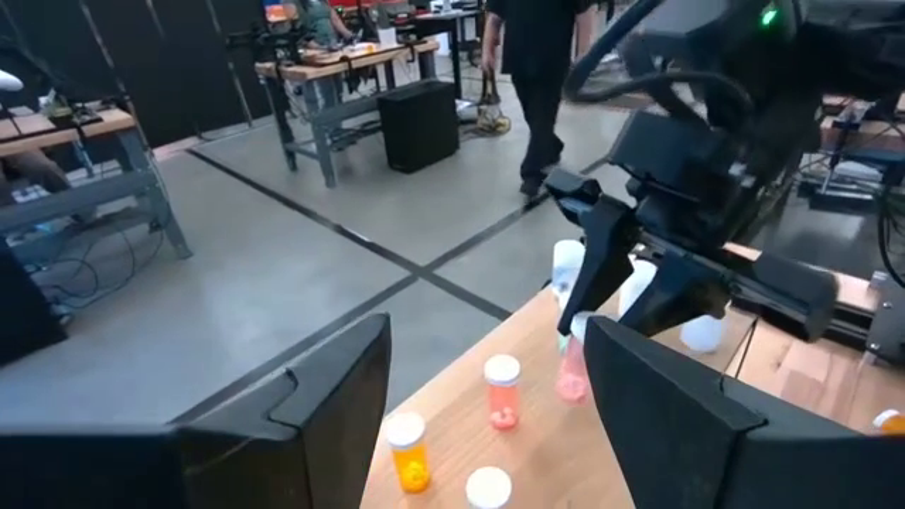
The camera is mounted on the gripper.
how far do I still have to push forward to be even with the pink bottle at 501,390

19.8cm

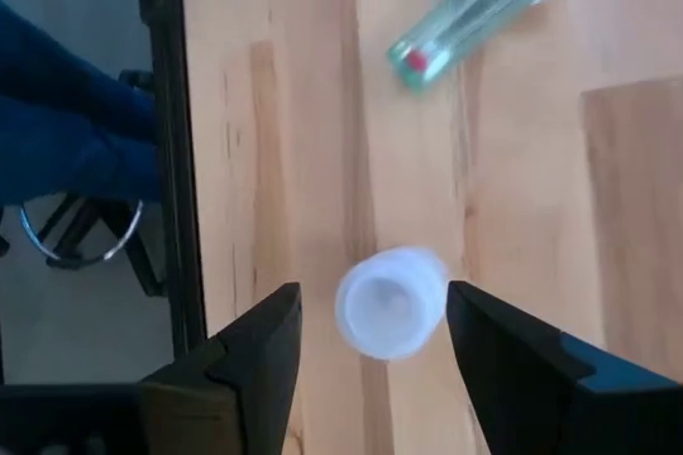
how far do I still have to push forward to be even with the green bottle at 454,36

8.8cm

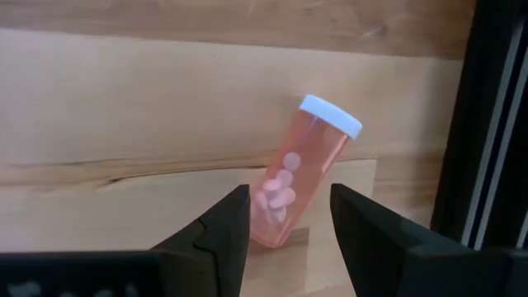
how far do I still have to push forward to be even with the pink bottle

1.3cm

